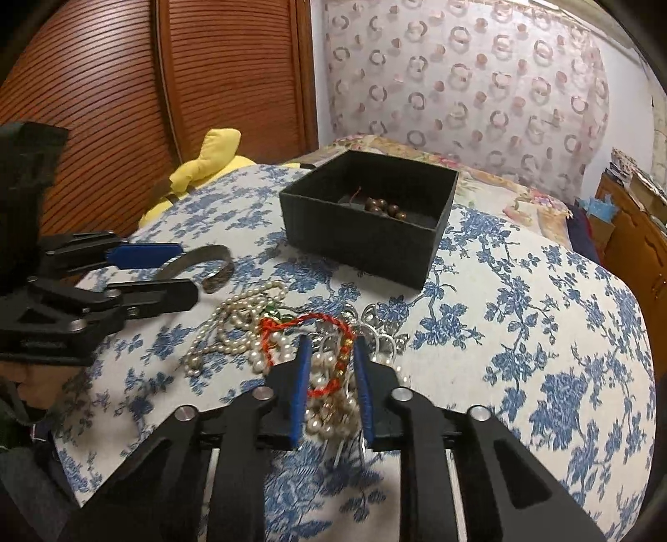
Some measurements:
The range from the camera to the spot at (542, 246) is twenty-two centimetres.
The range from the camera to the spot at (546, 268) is twenty centimetres.
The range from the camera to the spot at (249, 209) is thirty centimetres.
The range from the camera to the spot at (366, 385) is eight centimetres.
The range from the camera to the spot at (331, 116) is one hundred ninety-seven centimetres.
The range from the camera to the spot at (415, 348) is sixteen centimetres.
